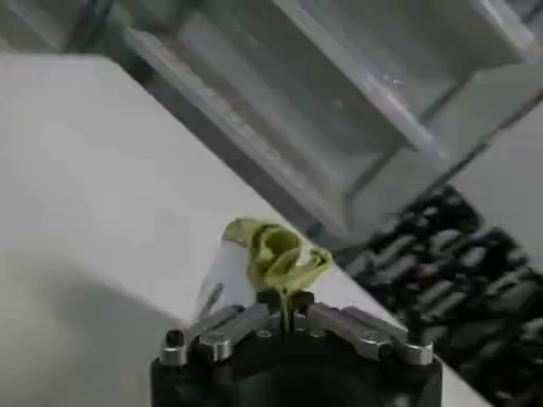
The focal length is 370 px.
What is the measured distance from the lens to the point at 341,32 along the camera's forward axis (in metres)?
1.353

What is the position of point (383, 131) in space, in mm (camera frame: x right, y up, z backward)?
(428, 278, -1415)

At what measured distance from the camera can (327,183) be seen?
142.6cm

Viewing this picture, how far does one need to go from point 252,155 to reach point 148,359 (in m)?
0.854

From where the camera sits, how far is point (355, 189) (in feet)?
4.635

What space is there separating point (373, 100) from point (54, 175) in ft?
2.878

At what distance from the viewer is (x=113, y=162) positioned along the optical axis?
1.381ft

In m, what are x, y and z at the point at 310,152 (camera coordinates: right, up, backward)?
(0.153, 0.205, -1.468)

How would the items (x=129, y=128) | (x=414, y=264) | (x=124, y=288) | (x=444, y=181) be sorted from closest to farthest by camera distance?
(x=124, y=288), (x=129, y=128), (x=444, y=181), (x=414, y=264)

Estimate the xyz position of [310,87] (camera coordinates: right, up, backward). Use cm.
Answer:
(14.5, 43.6, -138.9)

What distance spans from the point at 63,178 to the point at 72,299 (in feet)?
0.443

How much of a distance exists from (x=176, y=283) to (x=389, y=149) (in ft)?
4.056

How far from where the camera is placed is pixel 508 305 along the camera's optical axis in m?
1.492

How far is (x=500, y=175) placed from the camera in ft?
5.370

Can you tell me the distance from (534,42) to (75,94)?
114.3cm

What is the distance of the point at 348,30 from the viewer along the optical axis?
1351 mm

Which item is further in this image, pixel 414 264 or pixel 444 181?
pixel 414 264

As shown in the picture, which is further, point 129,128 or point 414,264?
point 414,264

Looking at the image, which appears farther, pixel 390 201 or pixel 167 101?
pixel 167 101

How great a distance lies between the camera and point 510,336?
141.5 centimetres

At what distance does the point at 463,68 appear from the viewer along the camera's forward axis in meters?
1.355

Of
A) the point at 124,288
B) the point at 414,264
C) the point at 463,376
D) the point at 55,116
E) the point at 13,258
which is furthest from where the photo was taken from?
the point at 463,376

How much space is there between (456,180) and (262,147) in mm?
1004
